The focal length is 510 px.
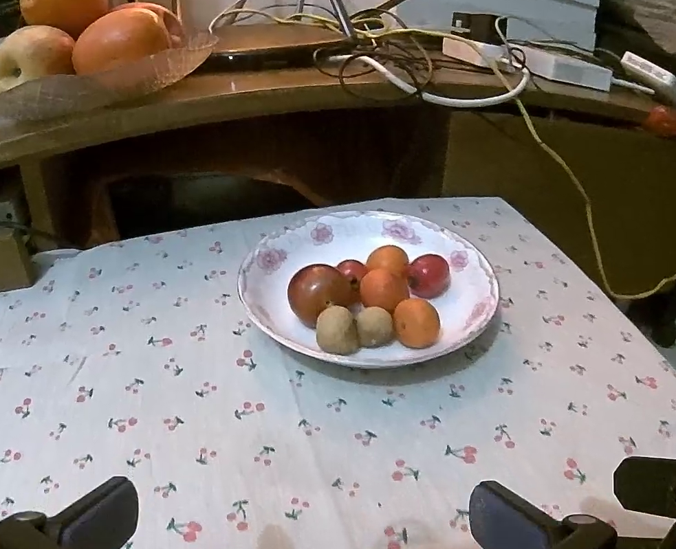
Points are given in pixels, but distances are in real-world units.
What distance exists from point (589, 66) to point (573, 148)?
0.18 meters

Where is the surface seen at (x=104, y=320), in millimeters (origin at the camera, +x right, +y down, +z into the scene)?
(-178, 31, 361)

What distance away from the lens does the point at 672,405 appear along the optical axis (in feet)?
0.94

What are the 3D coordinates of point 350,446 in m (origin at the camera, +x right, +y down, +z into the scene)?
(0.008, 0.095, 0.273)

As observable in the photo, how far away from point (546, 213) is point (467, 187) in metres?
0.11

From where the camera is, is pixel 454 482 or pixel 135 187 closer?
pixel 454 482

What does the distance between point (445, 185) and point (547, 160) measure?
0.12 metres

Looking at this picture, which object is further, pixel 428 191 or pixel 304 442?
pixel 428 191

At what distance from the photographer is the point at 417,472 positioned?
25.8cm

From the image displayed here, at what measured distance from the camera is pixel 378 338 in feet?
1.05

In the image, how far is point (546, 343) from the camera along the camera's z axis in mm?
345

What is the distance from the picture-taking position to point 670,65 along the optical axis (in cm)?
63.4

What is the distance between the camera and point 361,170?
617 mm

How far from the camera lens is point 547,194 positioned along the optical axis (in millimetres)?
549

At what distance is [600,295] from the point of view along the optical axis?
1.293 feet

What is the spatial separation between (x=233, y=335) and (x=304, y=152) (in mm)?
269

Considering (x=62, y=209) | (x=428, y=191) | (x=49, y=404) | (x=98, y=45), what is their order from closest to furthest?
1. (x=49, y=404)
2. (x=98, y=45)
3. (x=62, y=209)
4. (x=428, y=191)

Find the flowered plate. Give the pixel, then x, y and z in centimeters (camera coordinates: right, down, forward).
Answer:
[478, 315], at (9.4, 2.5, 33.2)
